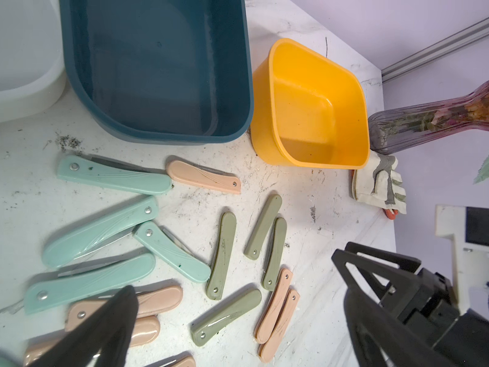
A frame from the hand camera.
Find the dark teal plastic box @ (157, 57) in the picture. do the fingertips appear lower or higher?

lower

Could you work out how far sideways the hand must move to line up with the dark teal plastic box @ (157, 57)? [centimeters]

9.9 centimeters to the left

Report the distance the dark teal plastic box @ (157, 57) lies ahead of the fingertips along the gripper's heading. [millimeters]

~211 millimeters

